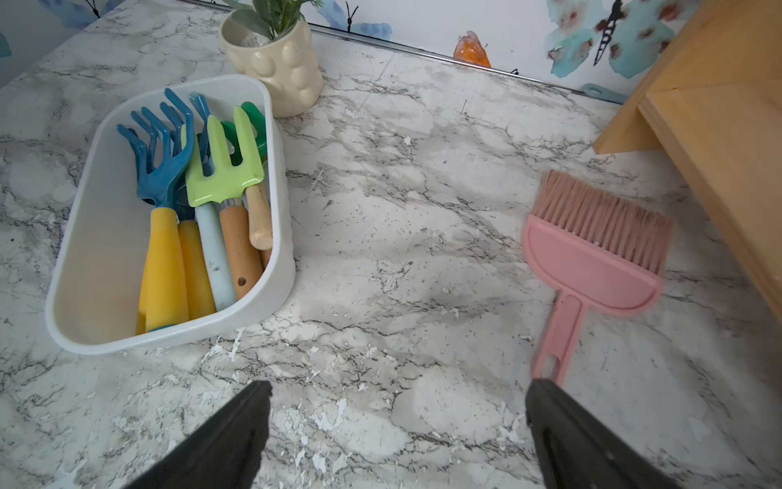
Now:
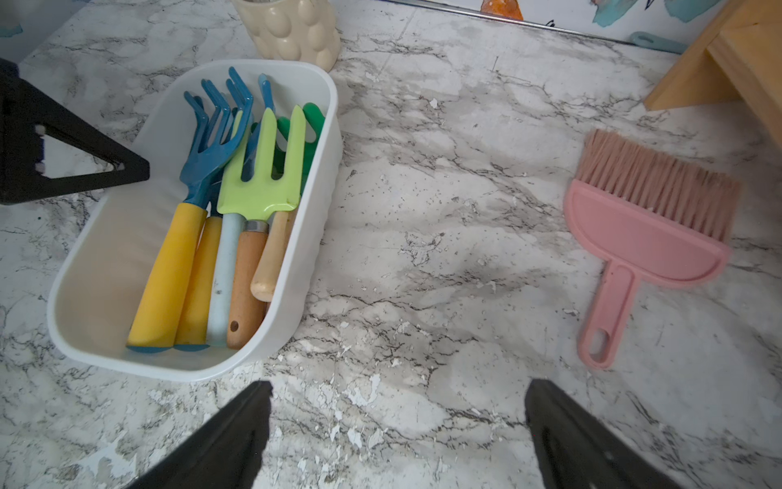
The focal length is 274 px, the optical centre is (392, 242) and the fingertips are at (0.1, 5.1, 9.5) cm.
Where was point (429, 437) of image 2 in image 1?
[391, 461]
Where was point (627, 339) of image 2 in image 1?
[575, 364]
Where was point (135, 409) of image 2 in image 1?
[98, 437]
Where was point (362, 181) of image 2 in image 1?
[337, 211]
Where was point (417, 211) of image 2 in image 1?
[388, 240]
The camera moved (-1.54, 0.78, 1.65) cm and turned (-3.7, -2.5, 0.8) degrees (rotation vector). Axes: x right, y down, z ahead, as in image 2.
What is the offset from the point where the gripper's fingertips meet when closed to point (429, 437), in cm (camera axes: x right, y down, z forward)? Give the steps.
Match in image 1: (391, 461)
Lens distortion: small
Without the rotation = (391, 461) rotated by (3.7, 2.5, -0.8) degrees = (406, 433)
Disparity in x = 406 - 429 = -23 px
Pixels from centre = 406 - 392 = 14 px
Depth = (focal length × move right - pixels from centre × move ahead) / disparity = (274 × (-1.54) - 14 × 1.65) / (-23) = (-421.96 - 23.1) / (-23) = -445.06 / (-23) = 19.4 cm
Right of the camera ≈ 2.6 cm
Down from the camera ≈ 12.9 cm
Offset = (right, down, depth) - fingertips = (2.6, 12.9, 19.4) - (0.1, 5.1, 9.5) = (2.5, 7.8, 9.9) cm
Between the fingers? no
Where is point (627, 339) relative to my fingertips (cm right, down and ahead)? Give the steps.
Match in image 1: (575, 364)
Lens distortion: small
Without the rotation = (575, 364) rotated by (3.7, 2.5, -0.8) degrees = (589, 344)
Disparity in x = 589 - 627 = -38 px
Pixels from centre = 589 - 392 = 197 px
Depth = (focal length × move right - pixels from centre × move ahead) / disparity = (274 × (-1.54) - 197 × 1.65) / (-38) = (-421.96 - 325.05) / (-38) = -747.01 / (-38) = 19.7 cm
Right of the camera ≈ 16.9 cm
Down from the camera ≈ 6.5 cm
Offset = (right, down, depth) - fingertips = (16.9, 6.5, 19.7) - (0.1, 5.1, 9.5) = (16.8, 1.4, 10.2) cm
Between the fingers? no
